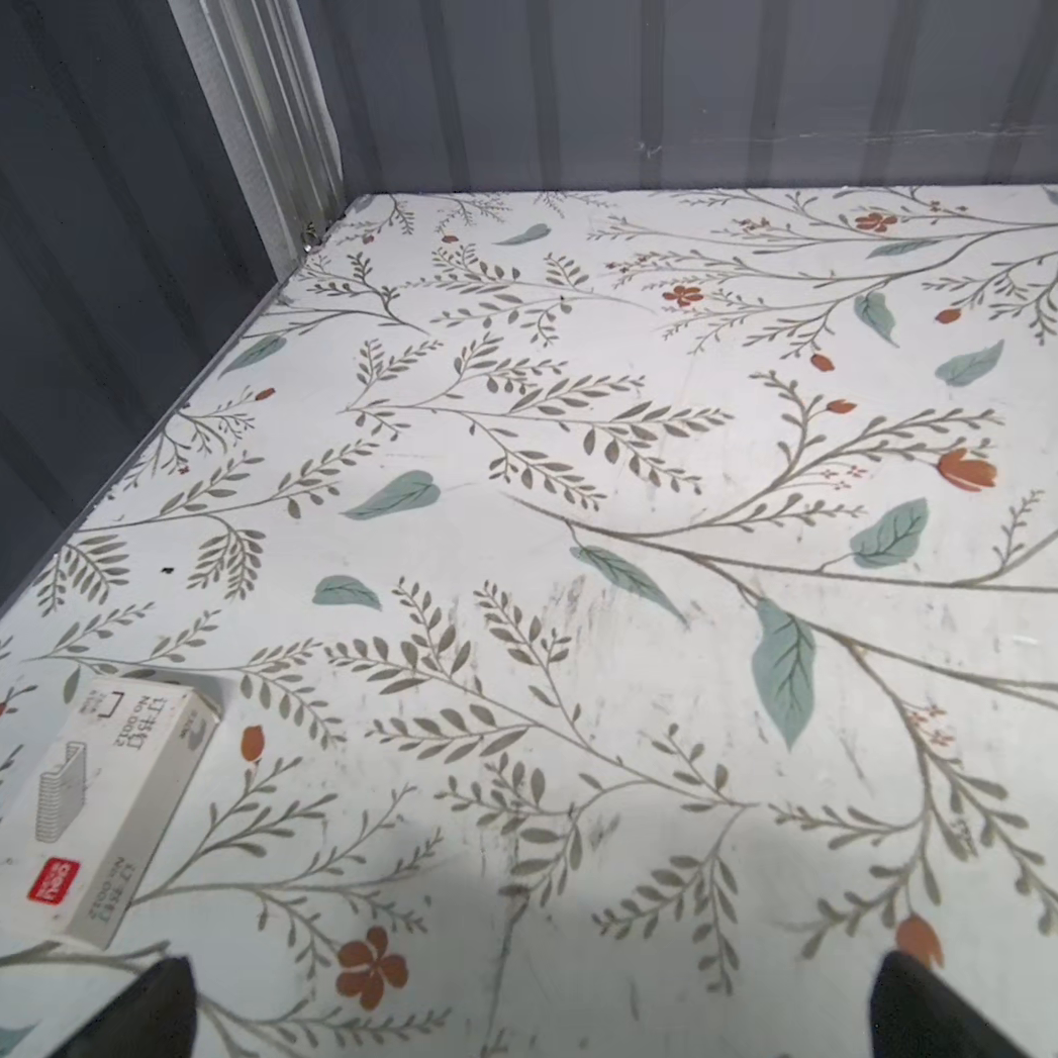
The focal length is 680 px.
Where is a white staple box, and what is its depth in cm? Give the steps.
Location: (121, 809)
Edges: (37, 780), (160, 841)
Apparent size = √((160 - 37)² + (841 - 780)²) = 137 px
Physical size ≈ 3.1 cm
Distance = focal length × physical size / apparent size = 680 × 3.1 / 137 = 15.4 cm
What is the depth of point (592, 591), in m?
0.19
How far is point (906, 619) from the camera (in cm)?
17.3
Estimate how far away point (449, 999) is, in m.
0.14
